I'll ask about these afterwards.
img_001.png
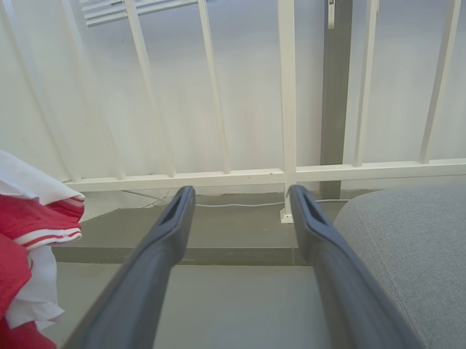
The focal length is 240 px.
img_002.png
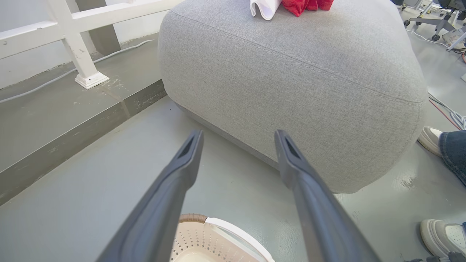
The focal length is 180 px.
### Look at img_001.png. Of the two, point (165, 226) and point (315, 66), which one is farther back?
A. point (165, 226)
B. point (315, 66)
B. point (315, 66)

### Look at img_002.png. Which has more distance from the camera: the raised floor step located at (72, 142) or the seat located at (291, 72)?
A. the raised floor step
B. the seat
A. the raised floor step

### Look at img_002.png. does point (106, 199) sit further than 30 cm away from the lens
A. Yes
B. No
A. Yes

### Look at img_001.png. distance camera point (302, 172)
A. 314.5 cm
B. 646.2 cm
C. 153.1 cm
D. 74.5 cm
D. 74.5 cm

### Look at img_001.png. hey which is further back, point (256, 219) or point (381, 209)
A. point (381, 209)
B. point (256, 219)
B. point (256, 219)

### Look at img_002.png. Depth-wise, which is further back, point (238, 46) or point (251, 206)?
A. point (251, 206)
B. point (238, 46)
A. point (251, 206)

